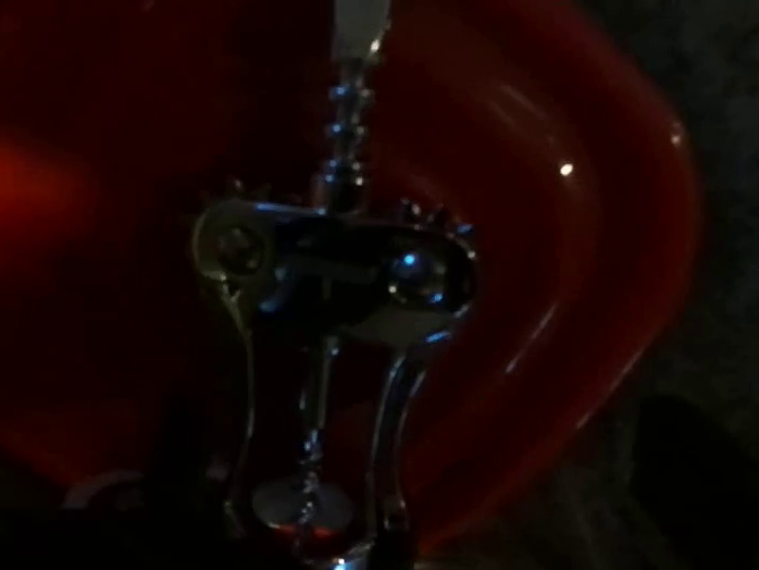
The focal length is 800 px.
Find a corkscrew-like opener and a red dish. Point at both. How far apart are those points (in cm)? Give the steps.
Corkscrew-like opener: pixel (332, 273), depth ≈ 15.8 cm
Red dish: pixel (144, 83), depth ≈ 16.3 cm
Gap across the image ≈ 5.5 cm
Depth gap = 16.3 − 15.8 = 0.5 cm
Total distance = √(gap across the image² + depth gap²) = √(5.5² + 0.5²) = 5.5 cm
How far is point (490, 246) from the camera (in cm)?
17.4
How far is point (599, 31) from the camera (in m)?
0.155
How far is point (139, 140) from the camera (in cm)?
17.0
